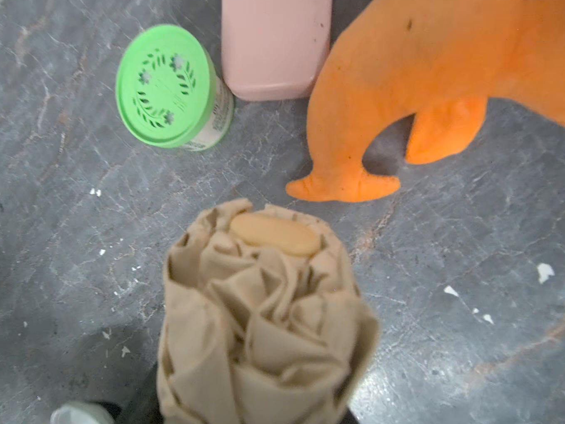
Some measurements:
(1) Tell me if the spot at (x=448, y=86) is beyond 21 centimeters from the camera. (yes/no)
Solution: No.
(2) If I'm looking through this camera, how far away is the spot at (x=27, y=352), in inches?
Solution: ~10.5 inches.
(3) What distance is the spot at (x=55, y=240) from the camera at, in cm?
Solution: ~24.6 centimeters.
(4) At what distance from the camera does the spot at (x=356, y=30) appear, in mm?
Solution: ~148 millimeters.
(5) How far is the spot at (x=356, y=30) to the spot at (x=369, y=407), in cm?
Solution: ~22.5 centimeters.
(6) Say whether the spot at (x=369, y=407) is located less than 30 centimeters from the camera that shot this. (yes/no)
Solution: Yes.
